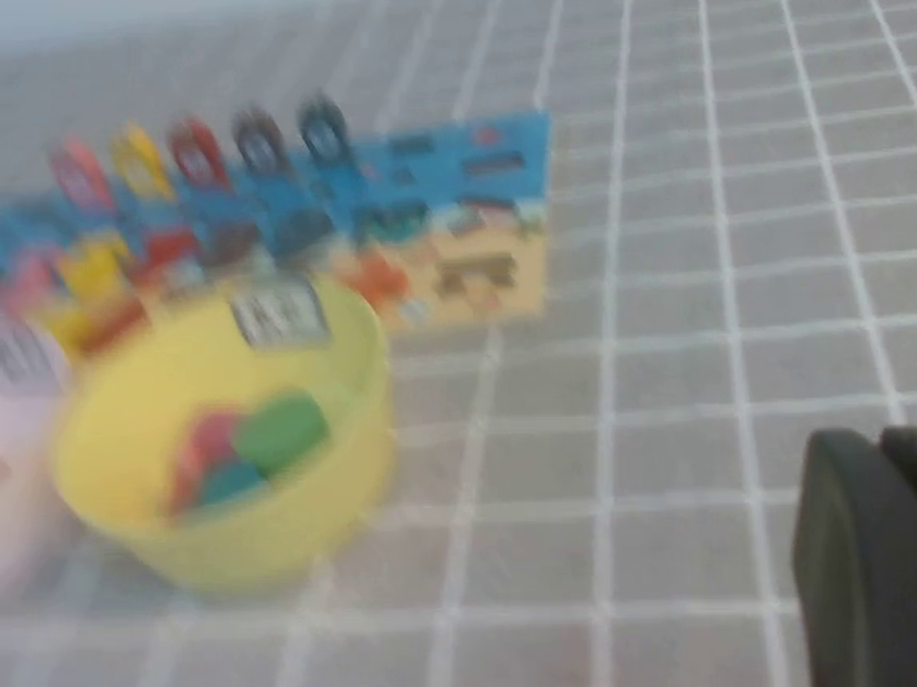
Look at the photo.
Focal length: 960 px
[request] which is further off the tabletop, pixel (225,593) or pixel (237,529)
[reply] Pixel (237,529).
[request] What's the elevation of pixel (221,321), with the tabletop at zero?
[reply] About 3.8 cm.
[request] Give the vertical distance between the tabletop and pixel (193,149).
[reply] About 3.4 cm.
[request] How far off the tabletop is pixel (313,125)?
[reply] About 3.3 cm.
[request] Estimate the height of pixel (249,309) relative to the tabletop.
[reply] About 3.9 cm.
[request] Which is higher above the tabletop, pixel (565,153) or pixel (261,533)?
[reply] Pixel (261,533).
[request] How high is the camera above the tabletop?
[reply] About 24.5 cm.
